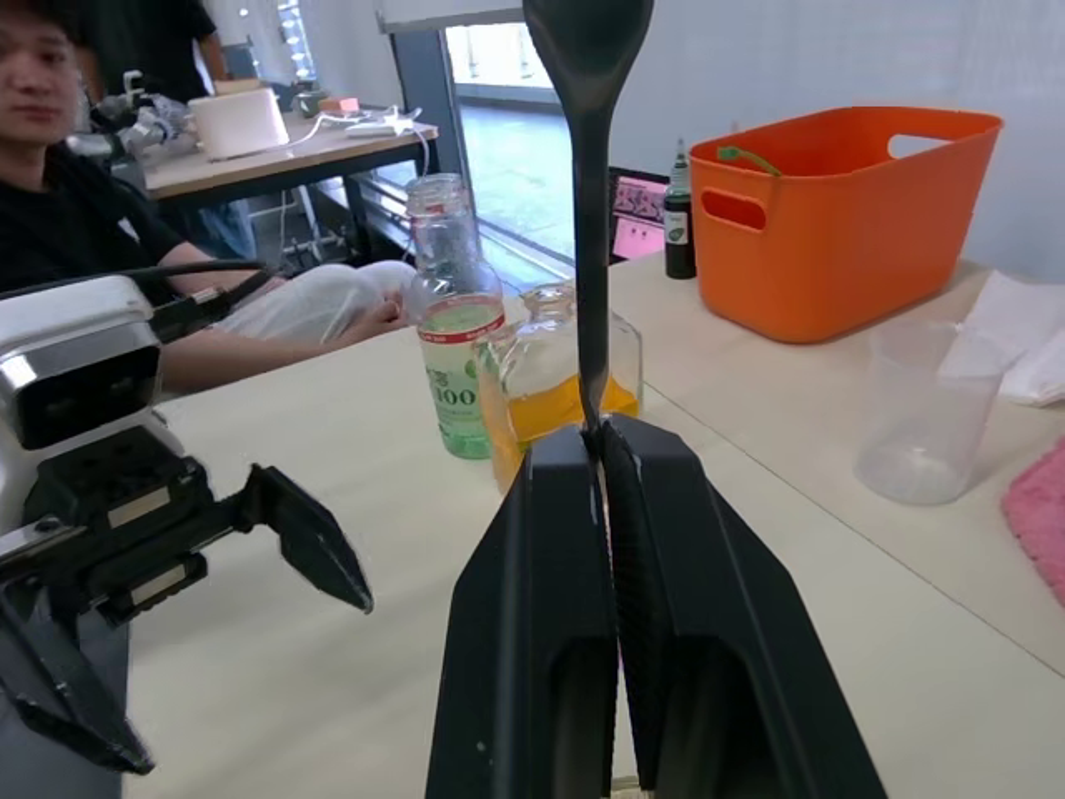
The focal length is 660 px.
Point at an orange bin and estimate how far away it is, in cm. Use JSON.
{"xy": [792, 232], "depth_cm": 51.3}
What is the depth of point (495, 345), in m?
0.39
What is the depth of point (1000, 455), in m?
0.42
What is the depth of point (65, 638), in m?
0.18
